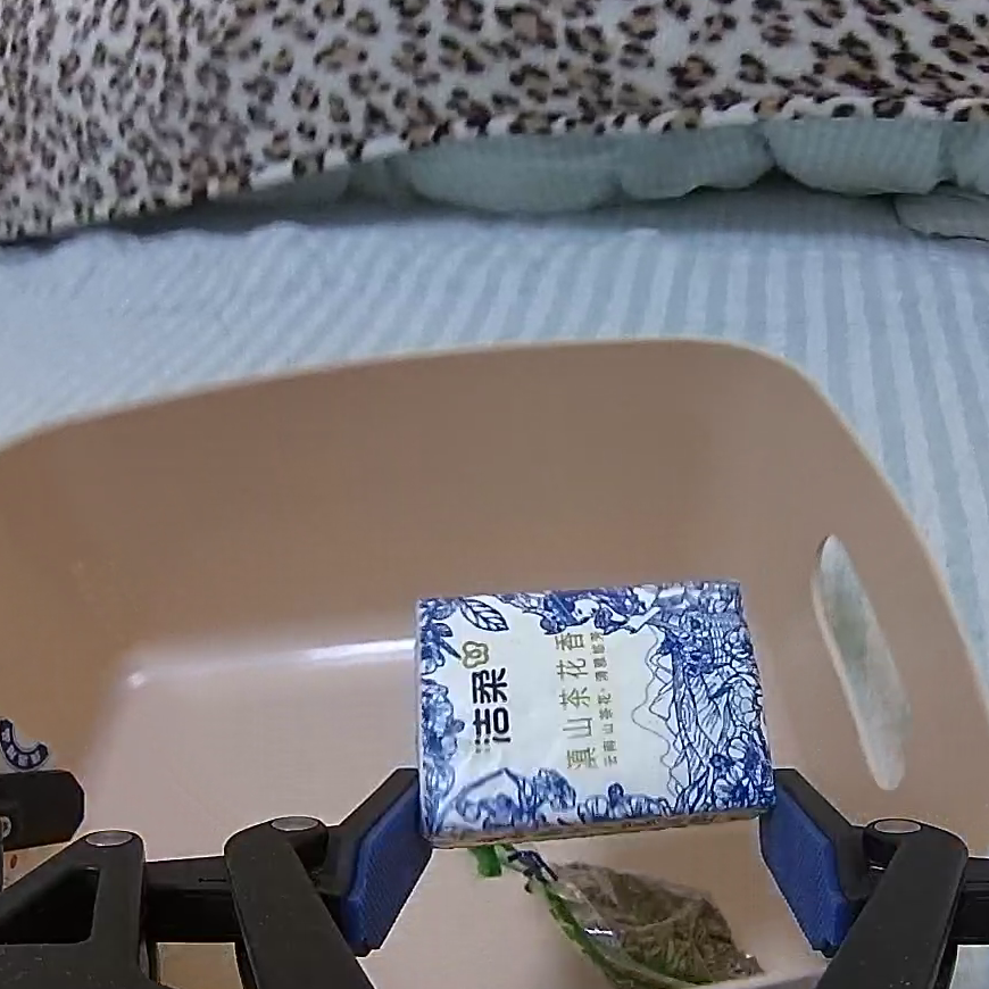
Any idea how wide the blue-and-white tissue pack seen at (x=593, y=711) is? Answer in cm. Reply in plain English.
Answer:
roughly 5.5 cm
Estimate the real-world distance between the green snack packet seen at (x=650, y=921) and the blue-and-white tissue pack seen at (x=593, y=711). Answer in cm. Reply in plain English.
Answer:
I get 10.0 cm.
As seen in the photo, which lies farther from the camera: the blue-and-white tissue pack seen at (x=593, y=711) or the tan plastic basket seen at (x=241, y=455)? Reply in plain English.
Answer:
The tan plastic basket lies farther out.
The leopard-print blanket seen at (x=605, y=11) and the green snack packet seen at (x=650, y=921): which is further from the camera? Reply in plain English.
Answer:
I'd go with the leopard-print blanket.
